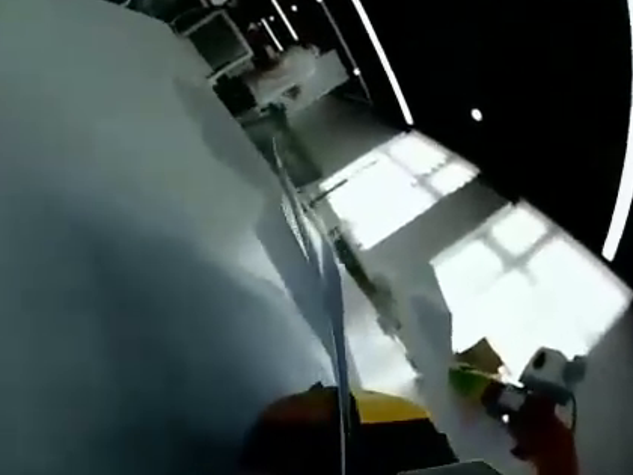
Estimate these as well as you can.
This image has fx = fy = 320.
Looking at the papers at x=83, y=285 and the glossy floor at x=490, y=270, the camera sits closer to the papers.
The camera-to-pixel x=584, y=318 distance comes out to 1.94 m.
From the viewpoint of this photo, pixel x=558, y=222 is 2.62 m away.
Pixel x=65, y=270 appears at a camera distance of 0.09 m.
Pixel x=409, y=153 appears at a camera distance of 4.46 m.
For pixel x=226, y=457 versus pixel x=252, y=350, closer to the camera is pixel x=226, y=457.
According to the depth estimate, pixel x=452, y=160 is 3.95 m from the camera.
